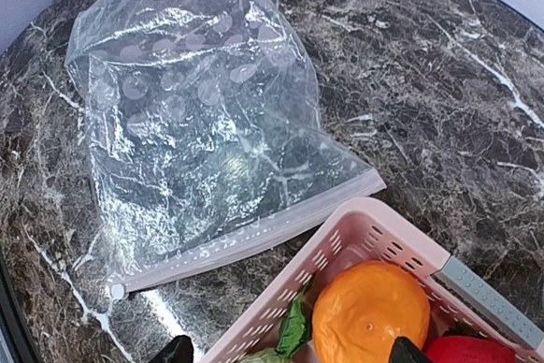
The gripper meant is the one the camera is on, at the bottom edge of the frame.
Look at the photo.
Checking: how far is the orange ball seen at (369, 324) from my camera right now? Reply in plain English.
The distance between the lens and the orange ball seen at (369, 324) is 0.174 m.

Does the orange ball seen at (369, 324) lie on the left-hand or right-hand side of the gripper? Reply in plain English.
To grasp the orange ball seen at (369, 324), the jaws have to slide right.

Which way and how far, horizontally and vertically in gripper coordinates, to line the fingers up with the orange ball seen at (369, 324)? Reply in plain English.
Aligning the claw with the orange ball seen at (369, 324) in the gripper's own frame takes 0.046 m to the right and 0.058 m down.

